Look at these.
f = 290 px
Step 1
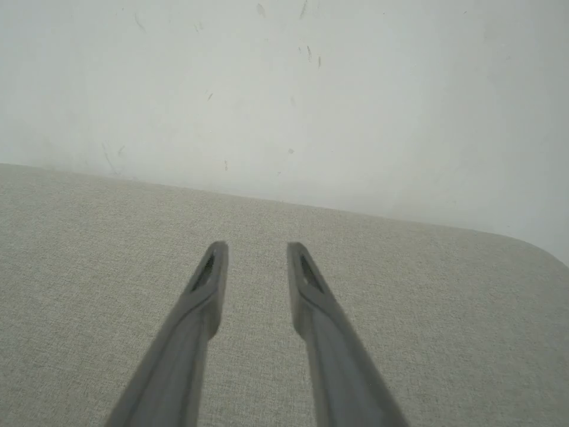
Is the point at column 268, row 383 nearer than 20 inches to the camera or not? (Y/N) Y
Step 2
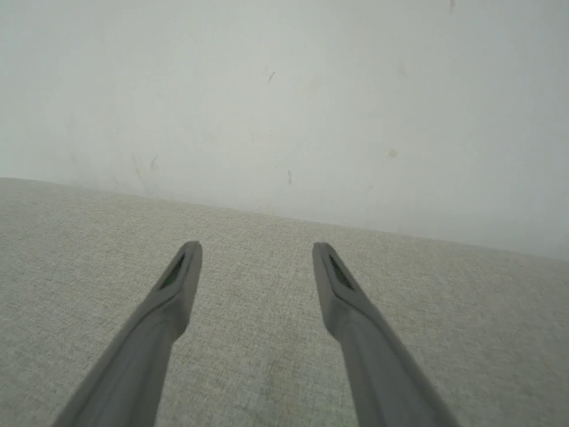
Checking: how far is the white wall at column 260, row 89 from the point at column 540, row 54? 11.2 inches
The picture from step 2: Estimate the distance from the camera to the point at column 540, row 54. 11.2 inches
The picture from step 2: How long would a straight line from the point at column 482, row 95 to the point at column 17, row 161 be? 31.8 inches
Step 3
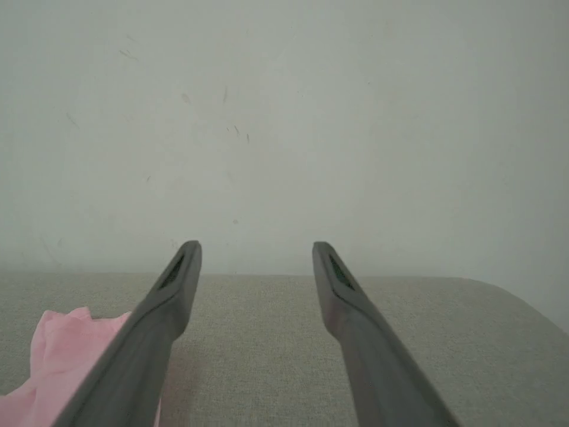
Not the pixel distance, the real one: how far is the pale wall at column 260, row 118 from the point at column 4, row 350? 17.2 inches
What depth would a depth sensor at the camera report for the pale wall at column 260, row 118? 18.8 inches
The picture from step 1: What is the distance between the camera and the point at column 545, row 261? 17.6 inches
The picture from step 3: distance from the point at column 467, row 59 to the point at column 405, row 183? 8.2 inches
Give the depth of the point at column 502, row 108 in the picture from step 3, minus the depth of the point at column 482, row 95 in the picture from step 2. 7.1 inches
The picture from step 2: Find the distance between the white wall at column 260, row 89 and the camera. 14.4 inches
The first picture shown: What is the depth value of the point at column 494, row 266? 15.9 inches
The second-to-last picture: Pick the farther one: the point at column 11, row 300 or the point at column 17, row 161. The point at column 17, row 161
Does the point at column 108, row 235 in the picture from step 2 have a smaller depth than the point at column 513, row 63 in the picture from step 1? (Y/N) Y
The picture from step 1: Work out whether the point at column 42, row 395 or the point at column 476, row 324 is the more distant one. The point at column 476, row 324
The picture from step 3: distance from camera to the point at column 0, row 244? 21.3 inches
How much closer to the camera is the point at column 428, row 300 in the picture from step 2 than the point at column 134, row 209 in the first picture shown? 7.6 inches
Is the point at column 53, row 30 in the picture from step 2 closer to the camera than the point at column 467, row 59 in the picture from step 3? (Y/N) Y
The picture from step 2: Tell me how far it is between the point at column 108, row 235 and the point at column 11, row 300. 3.5 inches
